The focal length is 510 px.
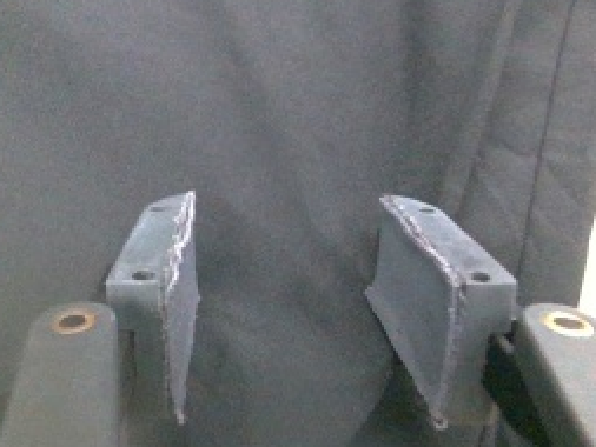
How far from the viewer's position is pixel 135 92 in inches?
6.03

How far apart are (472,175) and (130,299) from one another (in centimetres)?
11.6

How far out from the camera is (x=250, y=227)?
0.148m

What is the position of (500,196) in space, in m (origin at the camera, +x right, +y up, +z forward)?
(0.057, 0.008, 0.153)

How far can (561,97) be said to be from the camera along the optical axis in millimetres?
157

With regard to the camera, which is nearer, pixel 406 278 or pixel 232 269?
pixel 406 278

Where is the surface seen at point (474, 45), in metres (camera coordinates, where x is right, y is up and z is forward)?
(0.054, 0.055, 0.163)

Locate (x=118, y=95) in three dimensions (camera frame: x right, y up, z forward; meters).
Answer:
(-0.055, 0.040, 0.152)

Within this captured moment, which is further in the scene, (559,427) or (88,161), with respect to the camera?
(88,161)

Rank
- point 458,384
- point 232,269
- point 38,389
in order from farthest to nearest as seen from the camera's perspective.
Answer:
point 232,269, point 458,384, point 38,389

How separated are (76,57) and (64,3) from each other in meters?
0.018

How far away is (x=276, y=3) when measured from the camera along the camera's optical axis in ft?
0.534

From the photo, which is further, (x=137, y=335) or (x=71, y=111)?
(x=71, y=111)

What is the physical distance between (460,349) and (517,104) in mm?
102

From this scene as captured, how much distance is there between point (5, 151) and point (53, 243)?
0.102ft

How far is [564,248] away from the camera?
146 millimetres

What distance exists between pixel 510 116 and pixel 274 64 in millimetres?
73

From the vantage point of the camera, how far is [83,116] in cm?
14.9

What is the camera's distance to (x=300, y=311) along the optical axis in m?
0.146

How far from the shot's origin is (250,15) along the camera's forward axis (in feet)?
0.531

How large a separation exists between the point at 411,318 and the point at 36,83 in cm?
12.9

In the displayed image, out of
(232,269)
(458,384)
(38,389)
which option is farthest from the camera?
(232,269)

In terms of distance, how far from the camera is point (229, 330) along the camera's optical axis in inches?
5.50
